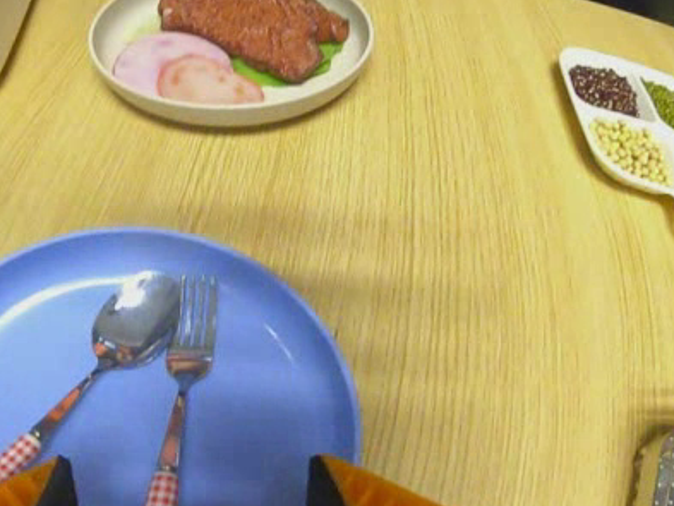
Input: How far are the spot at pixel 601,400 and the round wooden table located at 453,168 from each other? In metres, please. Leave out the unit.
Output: 0.177
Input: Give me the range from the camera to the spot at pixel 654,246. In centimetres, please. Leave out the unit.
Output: 32.2
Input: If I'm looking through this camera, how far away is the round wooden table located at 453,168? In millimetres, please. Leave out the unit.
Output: 341
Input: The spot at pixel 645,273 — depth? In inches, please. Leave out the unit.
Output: 12.2
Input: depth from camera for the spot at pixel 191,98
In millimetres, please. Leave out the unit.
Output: 333
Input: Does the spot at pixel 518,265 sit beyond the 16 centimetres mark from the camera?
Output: Yes.
